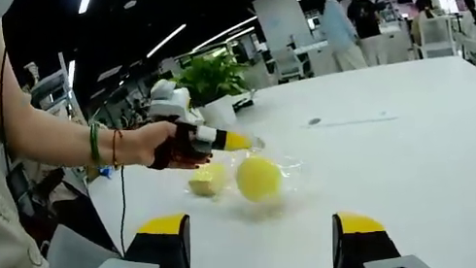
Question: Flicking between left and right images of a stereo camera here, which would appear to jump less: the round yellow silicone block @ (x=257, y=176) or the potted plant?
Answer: the potted plant

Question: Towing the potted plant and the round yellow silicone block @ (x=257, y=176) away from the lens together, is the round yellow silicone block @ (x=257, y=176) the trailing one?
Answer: yes

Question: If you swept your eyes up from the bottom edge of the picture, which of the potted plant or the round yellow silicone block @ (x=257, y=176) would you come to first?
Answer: the round yellow silicone block

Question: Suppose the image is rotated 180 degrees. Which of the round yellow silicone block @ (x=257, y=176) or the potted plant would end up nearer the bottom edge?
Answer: the potted plant

